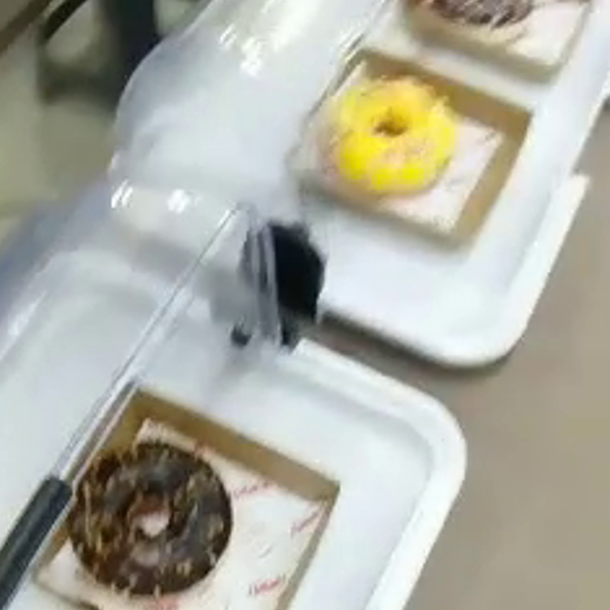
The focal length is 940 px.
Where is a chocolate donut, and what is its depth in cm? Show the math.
Location: (149, 525)
Opposite edges: (126, 594), (174, 448)
Apparent size = √((174 - 126)² + (594 - 448)²) = 154 px
True size ≈ 8.8 cm
Distance from the camera = focal length · true size / apparent size = 940 · 8.8 / 154 = 53.7 cm
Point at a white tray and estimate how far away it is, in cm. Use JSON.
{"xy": [393, 450], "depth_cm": 56.0}
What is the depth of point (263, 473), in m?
0.546
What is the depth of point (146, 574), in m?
0.499
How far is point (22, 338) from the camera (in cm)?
56.6
